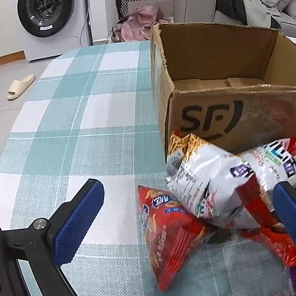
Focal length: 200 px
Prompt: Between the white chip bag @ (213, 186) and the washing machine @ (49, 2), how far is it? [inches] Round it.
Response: 75

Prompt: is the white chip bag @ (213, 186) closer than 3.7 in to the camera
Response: no

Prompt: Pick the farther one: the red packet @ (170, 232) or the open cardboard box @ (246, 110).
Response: open cardboard box

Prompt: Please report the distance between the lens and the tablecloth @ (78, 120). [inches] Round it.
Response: 12

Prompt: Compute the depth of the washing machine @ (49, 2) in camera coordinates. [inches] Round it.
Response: 49

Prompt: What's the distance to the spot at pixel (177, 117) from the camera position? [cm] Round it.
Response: 18

